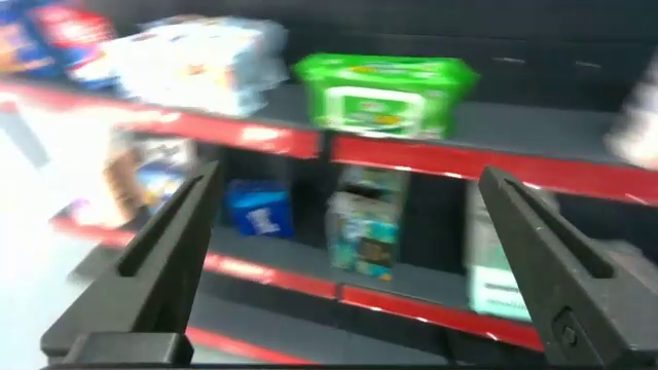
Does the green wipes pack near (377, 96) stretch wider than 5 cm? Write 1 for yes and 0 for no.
1
